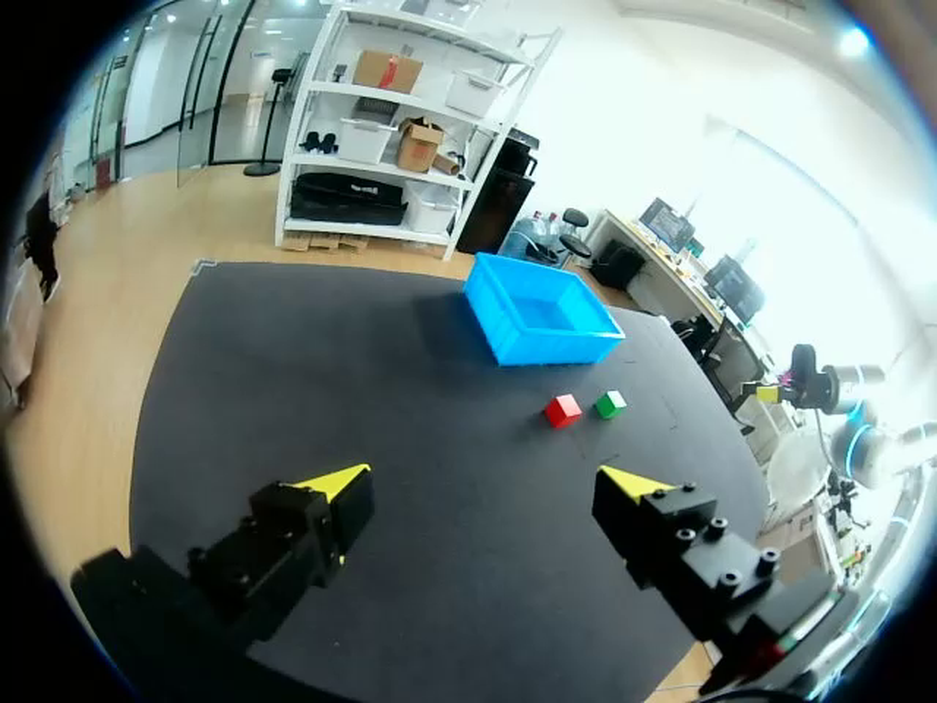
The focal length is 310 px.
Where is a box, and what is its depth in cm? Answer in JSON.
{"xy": [548, 349], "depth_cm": 41.4}
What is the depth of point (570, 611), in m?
0.214
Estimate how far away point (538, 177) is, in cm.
208.5
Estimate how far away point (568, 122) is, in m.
1.805
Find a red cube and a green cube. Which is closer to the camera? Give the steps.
Red cube: pixel (560, 412), depth: about 36.3 cm
Green cube: pixel (611, 403), depth: about 41.3 cm
Depths: 36.3 < 41.3
Closer to the camera: red cube
